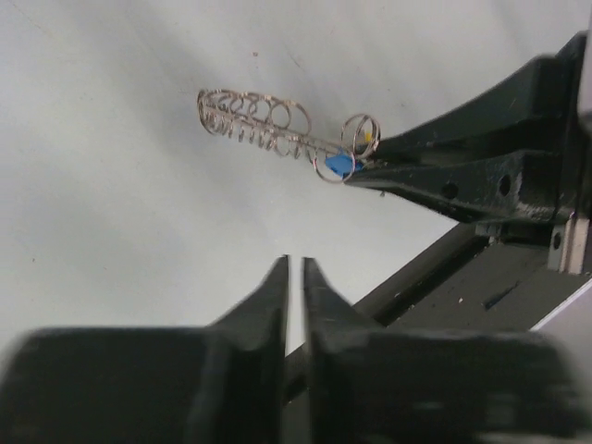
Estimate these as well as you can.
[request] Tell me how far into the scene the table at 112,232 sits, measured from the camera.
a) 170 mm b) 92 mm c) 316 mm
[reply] c) 316 mm
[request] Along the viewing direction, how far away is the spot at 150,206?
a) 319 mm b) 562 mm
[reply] a) 319 mm
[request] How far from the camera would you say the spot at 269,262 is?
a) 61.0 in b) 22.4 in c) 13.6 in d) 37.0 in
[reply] c) 13.6 in
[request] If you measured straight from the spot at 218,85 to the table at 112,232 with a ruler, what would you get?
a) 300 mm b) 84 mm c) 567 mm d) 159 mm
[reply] d) 159 mm
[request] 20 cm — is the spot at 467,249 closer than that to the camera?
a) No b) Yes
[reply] a) No
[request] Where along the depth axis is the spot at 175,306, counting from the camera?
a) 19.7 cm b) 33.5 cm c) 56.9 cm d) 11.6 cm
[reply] b) 33.5 cm
